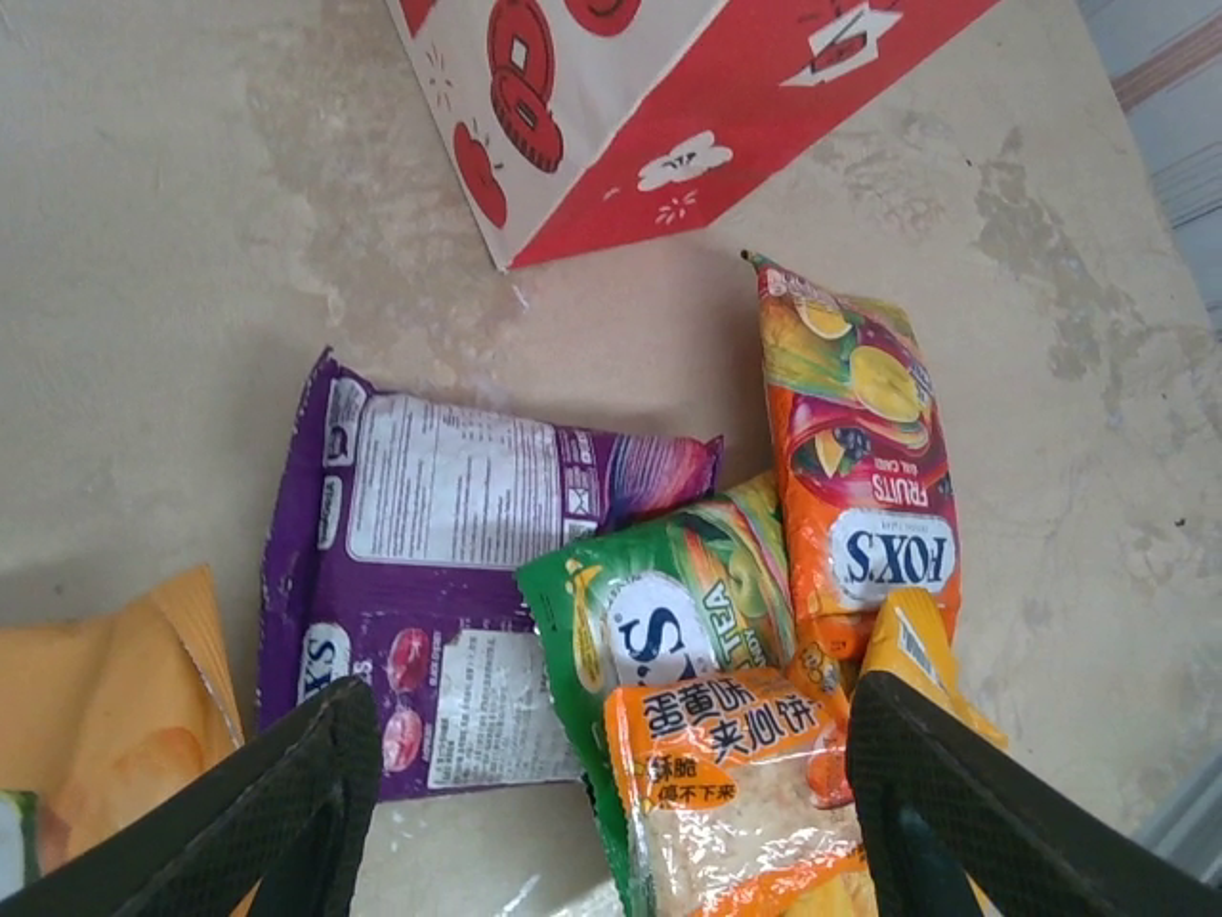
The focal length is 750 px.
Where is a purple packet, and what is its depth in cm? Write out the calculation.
Position in the image: (413, 505)
Edges: (427, 793), (512, 416)
Size in the image = √((512 − 427)² + (793 − 416)²) = 386 px
True size ≈ 11.8 cm
Distance from the camera = focal length × true size ÷ size in the image = 750 × 11.8 ÷ 386 = 22.9 cm
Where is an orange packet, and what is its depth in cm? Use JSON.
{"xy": [863, 476], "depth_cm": 29.2}
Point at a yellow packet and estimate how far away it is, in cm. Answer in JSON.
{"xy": [121, 711], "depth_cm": 16.4}
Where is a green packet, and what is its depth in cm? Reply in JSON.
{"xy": [669, 600], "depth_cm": 23.3}
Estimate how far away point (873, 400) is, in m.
0.312
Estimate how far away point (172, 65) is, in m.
0.248
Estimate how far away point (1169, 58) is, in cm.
58.3
